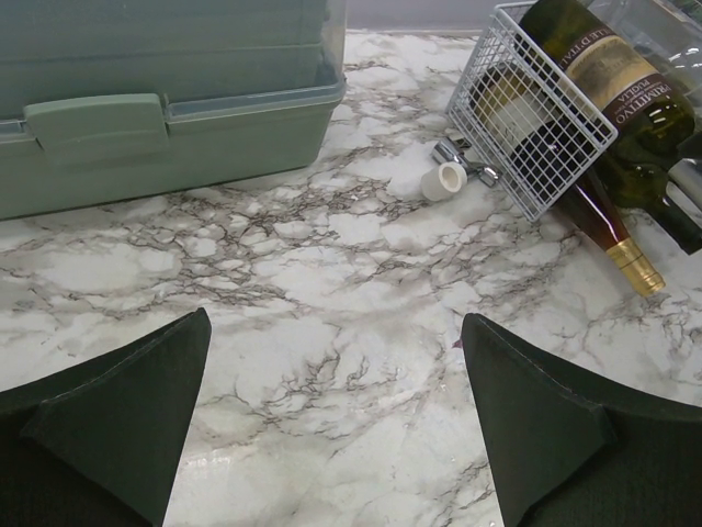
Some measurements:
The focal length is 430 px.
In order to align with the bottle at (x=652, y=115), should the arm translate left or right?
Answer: right
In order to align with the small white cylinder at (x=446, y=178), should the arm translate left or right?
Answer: right
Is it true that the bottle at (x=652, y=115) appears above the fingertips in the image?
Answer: yes
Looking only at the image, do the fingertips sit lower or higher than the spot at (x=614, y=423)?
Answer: higher
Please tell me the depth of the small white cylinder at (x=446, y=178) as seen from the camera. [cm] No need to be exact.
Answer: 48
